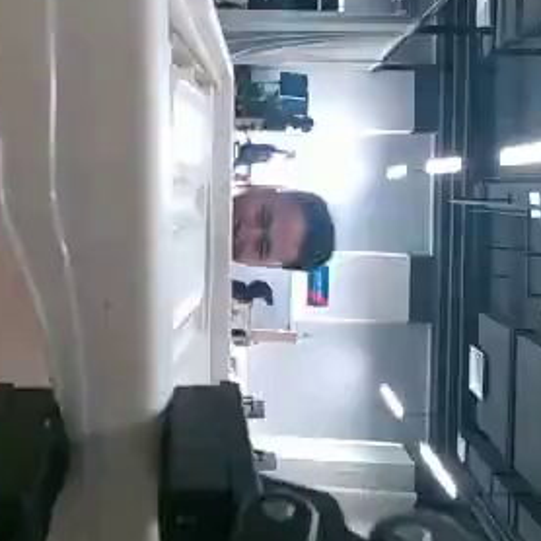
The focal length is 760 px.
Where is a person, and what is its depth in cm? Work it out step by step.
Position in the image: (283, 228)
Edge pixels: (280, 267), (287, 189)
Apparent size = √((287 - 280)² + (267 - 189)²) = 78 px
Physical size ≈ 16.5 cm
Distance from the camera = focal length × physical size / apparent size = 760 × 16.5 / 78 = 160.8 cm
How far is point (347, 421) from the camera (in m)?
6.65
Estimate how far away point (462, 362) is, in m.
6.42
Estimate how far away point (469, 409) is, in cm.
641.0
